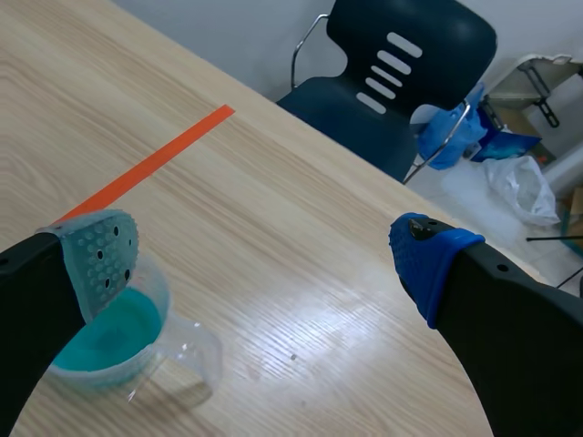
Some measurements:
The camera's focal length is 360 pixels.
From the lens, pixel (344,307) is about 14.9 in away.
The vector from pixel (213,273) to pixel (17,292) has a length of 11.3 in.
The distance from pixel (445,126) to pixel (344,307) is 62.1 in.
Taking depth into account, pixel (311,347) and pixel (136,404) are 6.2 in apart.
